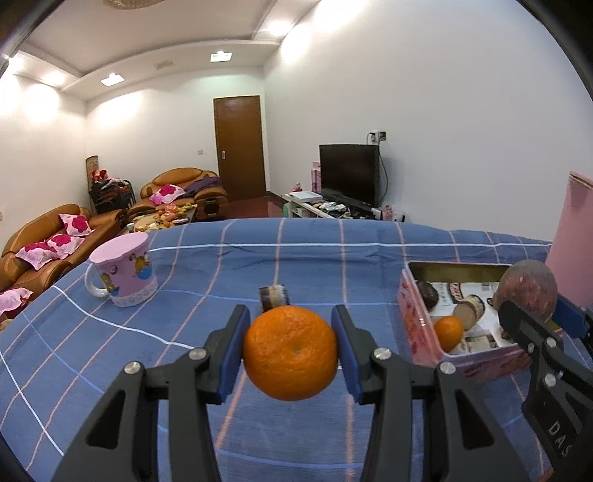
What's the camera's distance to the point at <169, 105>? Use a full sentence.

Looking through the camera, the point at <169, 105> is about 310 cm away.

What's the camera's distance to the point at <129, 324>? Use a full sentence.

The range from the camera to the point at <129, 324> is 23 cm.

Give me the range from the camera to the point at <275, 128>. Use a full sentence.

In camera coordinates, the point at <275, 128> has a depth of 349 cm.

